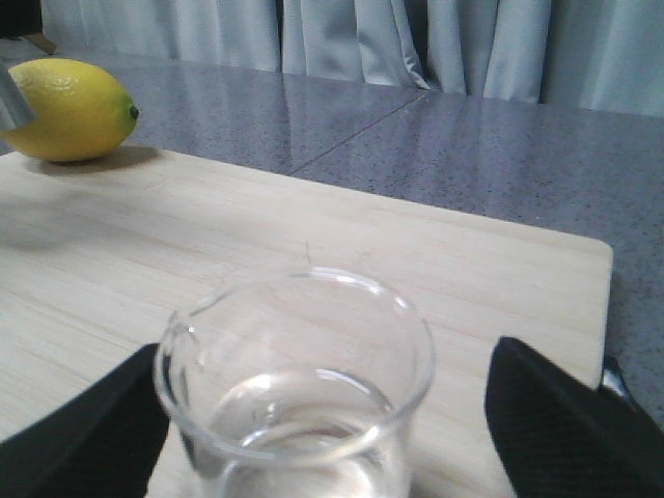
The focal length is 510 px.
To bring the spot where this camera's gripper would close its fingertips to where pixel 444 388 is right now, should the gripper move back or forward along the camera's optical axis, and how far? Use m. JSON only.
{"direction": "forward", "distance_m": 0.043}

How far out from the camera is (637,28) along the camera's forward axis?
46.2cm

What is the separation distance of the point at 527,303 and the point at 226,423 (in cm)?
13.0

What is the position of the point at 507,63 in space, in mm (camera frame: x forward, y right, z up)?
(536, 180, 182)

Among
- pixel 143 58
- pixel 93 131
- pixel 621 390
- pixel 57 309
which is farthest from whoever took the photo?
pixel 143 58

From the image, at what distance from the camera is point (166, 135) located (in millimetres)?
444

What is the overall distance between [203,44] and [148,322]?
2.061 feet

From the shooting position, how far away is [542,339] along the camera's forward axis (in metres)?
0.181

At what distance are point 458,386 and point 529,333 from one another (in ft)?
0.132

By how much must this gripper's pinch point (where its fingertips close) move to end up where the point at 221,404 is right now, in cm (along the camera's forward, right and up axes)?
(0.0, -2.7, -0.6)

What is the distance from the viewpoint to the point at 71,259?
230mm

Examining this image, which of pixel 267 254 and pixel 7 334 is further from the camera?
pixel 267 254

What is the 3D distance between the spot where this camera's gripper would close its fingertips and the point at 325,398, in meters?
0.026

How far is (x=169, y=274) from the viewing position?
21.9 cm

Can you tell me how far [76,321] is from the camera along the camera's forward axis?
0.191 m

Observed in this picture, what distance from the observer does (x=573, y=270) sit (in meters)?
0.220

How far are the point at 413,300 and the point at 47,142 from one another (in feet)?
0.797

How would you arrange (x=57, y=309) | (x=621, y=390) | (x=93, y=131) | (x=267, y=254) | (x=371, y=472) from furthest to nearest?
(x=93, y=131) > (x=267, y=254) > (x=57, y=309) > (x=621, y=390) > (x=371, y=472)

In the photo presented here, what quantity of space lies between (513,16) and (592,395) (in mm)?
516

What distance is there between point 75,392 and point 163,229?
0.356ft

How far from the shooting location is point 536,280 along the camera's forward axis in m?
0.213

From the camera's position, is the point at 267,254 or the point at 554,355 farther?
the point at 267,254

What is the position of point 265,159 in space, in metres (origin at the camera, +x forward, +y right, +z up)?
(0.395, -0.055, 0.061)

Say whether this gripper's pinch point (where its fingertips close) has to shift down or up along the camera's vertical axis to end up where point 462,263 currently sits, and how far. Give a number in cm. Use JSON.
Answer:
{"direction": "up", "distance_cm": 2.1}

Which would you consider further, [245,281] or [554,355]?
[245,281]

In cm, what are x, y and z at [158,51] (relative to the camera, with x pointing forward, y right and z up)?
(76.6, -26.6, 27.9)

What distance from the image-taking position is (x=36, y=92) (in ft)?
0.969
